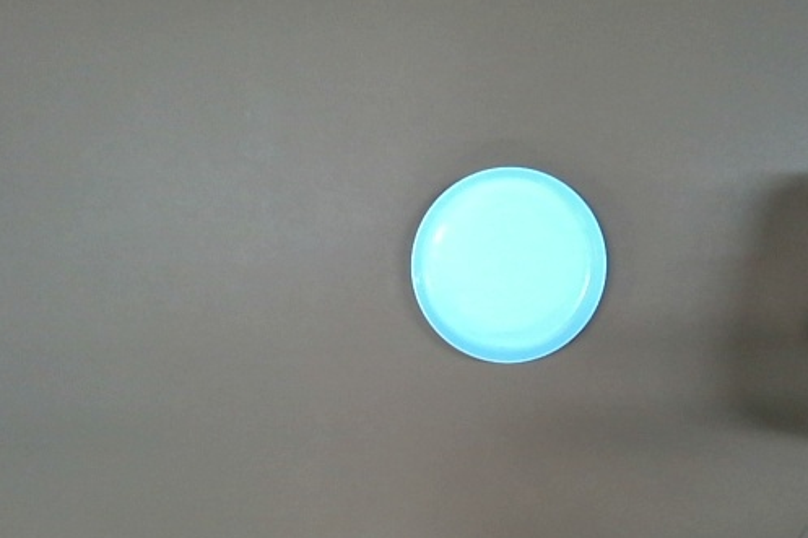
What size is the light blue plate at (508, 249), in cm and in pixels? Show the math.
Physical size ≈ 18.4 cm
Opposite edges: (508, 168), (508, 361)
Apparent size = 361 - 168 = 193 px
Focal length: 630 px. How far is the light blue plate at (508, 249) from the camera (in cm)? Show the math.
Distance = focal length * physical size / apparent size = 630 * 18.4 / 193 = 60.1 cm
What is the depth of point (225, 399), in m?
0.644
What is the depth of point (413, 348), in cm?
63.2
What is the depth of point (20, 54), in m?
0.602
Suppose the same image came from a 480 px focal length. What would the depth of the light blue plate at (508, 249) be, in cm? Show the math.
Distance = focal length * physical size / apparent size = 480 * 18.4 / 193 = 45.8 cm
